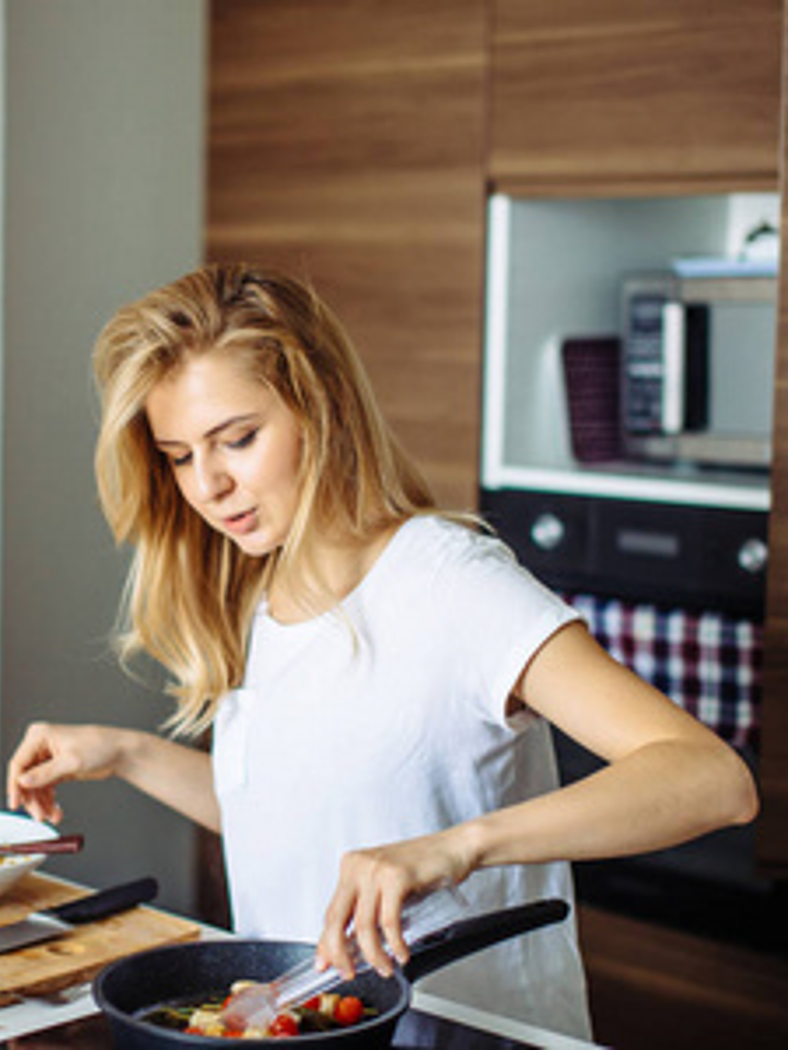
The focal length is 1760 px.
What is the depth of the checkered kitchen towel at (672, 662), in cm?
292.1
